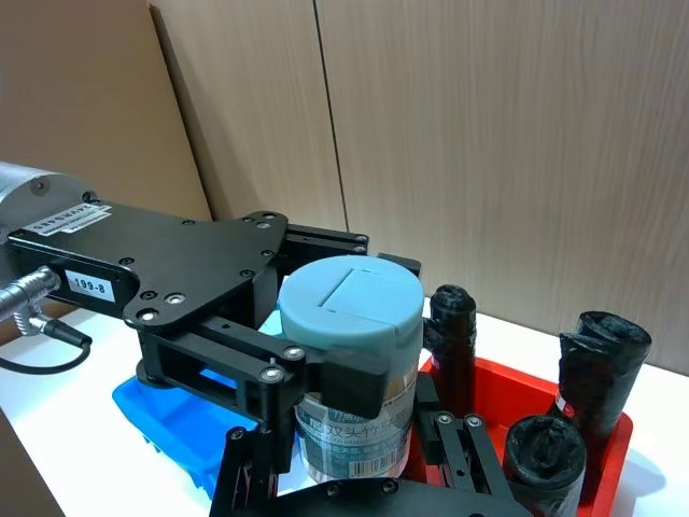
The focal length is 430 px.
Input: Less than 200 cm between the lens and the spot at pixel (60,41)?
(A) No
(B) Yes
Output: B
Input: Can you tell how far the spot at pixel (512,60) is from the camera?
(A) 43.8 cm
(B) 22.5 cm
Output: A
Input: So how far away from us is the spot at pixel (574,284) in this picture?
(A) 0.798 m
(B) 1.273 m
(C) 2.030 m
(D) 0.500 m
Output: D
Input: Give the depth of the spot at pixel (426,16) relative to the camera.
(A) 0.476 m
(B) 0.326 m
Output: A
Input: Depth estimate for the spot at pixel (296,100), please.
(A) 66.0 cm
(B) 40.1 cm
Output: A
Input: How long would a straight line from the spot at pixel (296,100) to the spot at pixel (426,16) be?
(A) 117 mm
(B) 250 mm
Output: B
